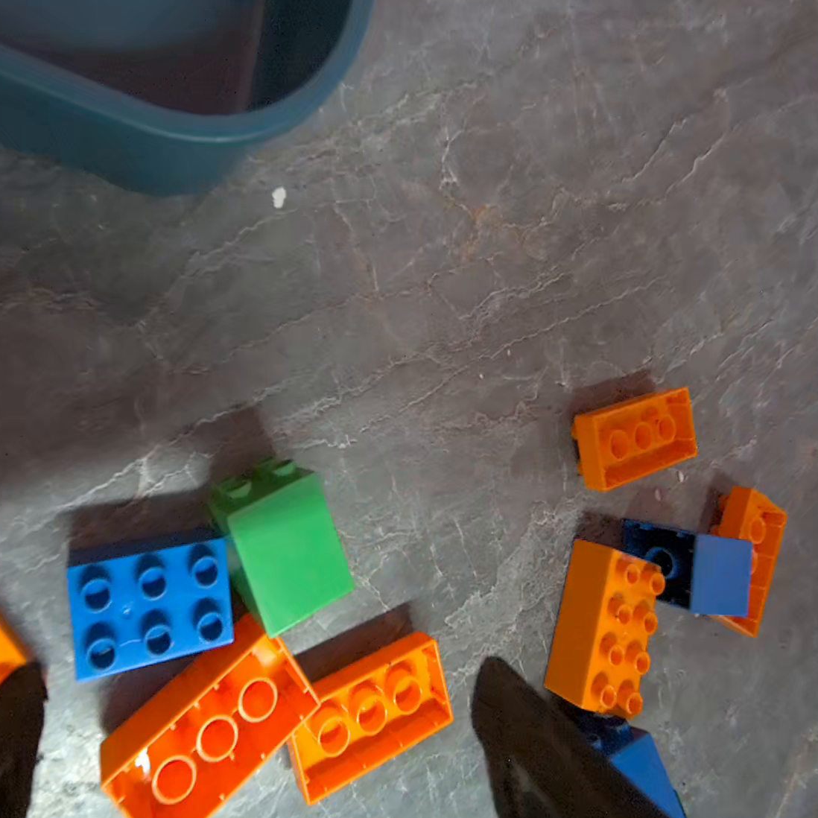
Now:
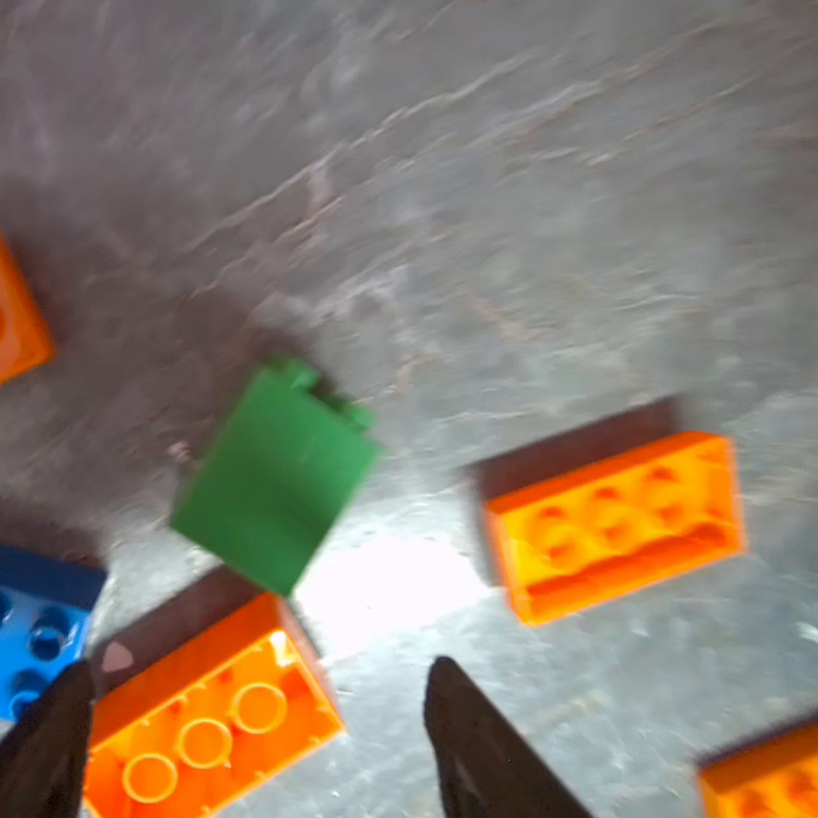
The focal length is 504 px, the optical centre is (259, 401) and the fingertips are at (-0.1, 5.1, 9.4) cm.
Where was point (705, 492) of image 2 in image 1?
[429, 676]
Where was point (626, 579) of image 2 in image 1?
[380, 754]
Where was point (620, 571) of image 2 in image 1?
[376, 747]
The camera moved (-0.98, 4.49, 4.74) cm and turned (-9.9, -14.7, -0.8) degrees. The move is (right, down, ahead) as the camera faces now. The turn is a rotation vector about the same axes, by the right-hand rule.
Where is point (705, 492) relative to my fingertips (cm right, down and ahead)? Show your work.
In image 1: (429, 676)
Lens distortion: small
Without the rotation = (429, 676) rotated by (9.9, 14.7, 0.8) degrees = (565, 601)
Parallax in x = 565 - 705 = -140 px
Pixels from centre = 565 - 259 = 306 px
Depth = (focal length * move right - pixels from centre * move ahead) / parallax = (504 * (-0.98) - 306 * 4.74) / (-140) = (-493.92 - 1450.44) / (-140) = -1944.36 / (-140) = 13.9 cm
Right of the camera: about 12.3 cm
Down from the camera: about 2.3 cm
From the fingertips = (right, down, depth) - fingertips = (12.3, 2.3, 13.9) - (-0.1, 5.1, 9.4) = (12.4, -2.8, 4.5) cm
Would closing now pinch that exact spot? no
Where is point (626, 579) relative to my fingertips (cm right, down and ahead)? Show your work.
In image 1: (380, 754)
Lens distortion: small
Without the rotation = (380, 754) rotated by (9.9, 14.7, 0.8) degrees = (504, 665)
Parallax in x = 504 - 626 = -122 px
Pixels from centre = 504 - 259 = 245 px
Depth = (focal length * move right - pixels from centre * move ahead) / parallax = (504 * (-0.98) - 245 * 4.74) / (-122) = (-493.92 - 1161.3) / (-122) = -1655.22 / (-122) = 13.6 cm
Right of the camera: about 10.0 cm
Down from the camera: about 4.5 cm
From the fingertips = (right, down, depth) - fingertips = (10.0, 4.5, 13.6) - (-0.1, 5.1, 9.4) = (10.1, -0.6, 4.2) cm
Would closing now pinch that exact spot? no
